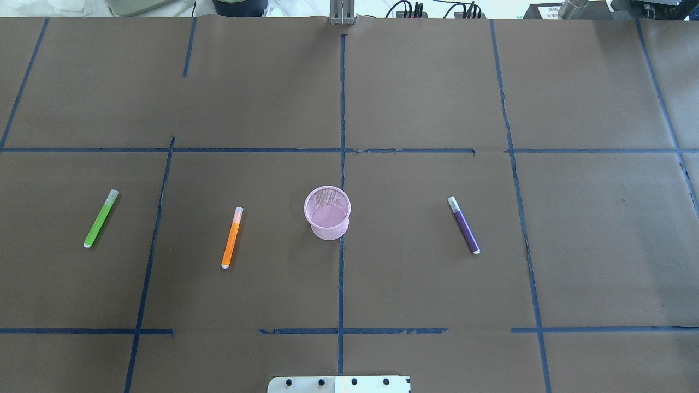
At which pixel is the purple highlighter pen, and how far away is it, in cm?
(463, 225), 82.7 cm
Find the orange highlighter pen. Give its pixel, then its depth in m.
(229, 248), 0.804 m
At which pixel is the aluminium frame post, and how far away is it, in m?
(342, 12), 0.996 m
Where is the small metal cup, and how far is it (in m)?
(570, 9), 1.075 m
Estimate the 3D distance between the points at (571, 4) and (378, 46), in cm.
57.0
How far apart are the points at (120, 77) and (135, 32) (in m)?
0.144
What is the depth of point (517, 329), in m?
0.761
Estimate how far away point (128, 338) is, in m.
0.745
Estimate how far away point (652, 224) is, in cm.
84.7
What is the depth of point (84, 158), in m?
0.885
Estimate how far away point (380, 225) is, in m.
0.831
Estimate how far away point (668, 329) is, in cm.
76.6
